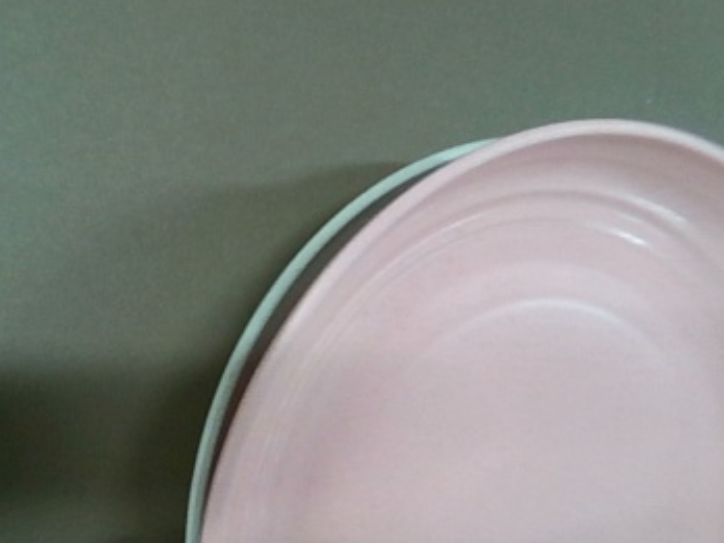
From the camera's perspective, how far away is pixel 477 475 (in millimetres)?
188

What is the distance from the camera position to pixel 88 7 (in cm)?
18.1

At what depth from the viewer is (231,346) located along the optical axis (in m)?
0.197

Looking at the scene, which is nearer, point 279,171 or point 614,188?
point 614,188

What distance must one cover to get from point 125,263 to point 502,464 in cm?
9.9

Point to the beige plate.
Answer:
[265, 319]

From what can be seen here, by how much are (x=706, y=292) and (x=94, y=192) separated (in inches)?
5.81

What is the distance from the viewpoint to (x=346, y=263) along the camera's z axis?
158 mm

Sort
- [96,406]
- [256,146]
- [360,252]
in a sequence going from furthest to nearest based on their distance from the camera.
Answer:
1. [256,146]
2. [96,406]
3. [360,252]

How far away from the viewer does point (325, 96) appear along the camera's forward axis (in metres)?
0.213

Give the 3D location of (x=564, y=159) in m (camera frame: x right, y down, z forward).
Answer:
(0.041, -0.023, 0.175)

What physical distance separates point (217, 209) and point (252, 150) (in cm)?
1.8

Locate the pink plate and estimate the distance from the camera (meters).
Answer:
(558, 462), 0.198 meters

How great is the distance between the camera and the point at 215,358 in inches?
7.69

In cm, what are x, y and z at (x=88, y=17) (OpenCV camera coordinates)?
(-6.3, -5.9, 18.1)

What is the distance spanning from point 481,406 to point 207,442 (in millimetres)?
63

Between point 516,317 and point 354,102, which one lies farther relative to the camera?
point 354,102

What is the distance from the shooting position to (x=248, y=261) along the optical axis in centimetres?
20.1

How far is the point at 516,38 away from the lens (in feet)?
0.811
